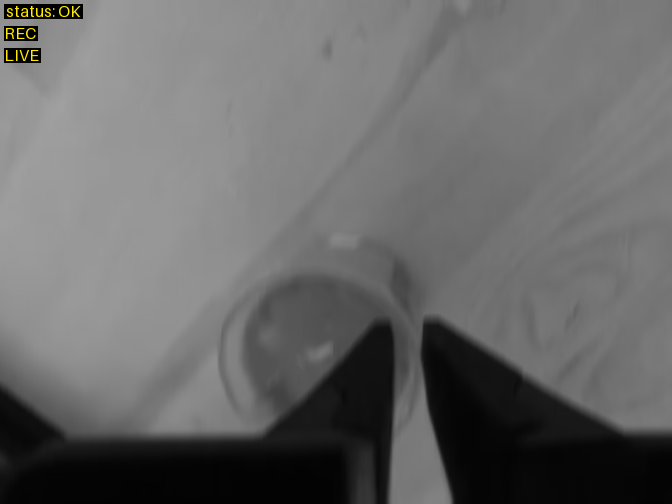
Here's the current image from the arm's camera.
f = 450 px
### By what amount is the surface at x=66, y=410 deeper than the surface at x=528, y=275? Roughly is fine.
52 mm

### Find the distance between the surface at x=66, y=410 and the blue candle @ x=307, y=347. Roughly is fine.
129 mm

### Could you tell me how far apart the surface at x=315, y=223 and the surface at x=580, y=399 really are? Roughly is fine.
108 mm

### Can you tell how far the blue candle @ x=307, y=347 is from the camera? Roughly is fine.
129 mm

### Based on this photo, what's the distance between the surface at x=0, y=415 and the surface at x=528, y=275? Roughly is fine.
212 mm

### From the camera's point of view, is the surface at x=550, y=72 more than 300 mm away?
no

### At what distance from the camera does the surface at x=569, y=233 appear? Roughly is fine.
136 mm

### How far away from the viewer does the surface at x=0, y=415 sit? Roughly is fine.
189 mm

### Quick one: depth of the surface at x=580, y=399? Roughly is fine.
149 mm

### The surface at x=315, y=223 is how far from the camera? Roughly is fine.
151 mm

